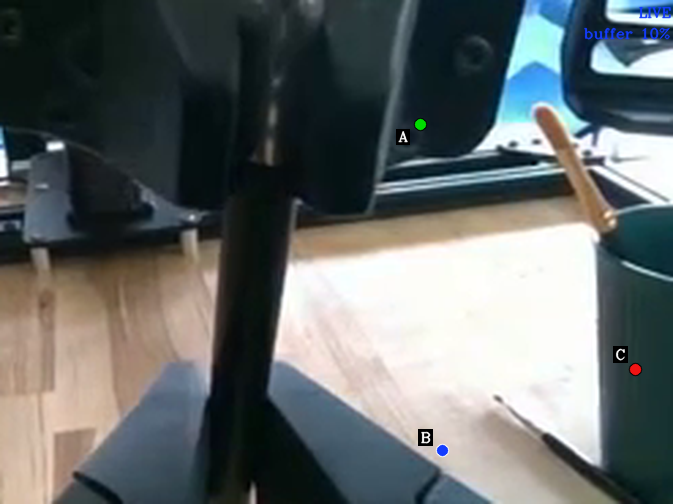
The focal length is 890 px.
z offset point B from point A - 28.5 centimetres
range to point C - 36.7 centimetres
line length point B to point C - 9.5 centimetres
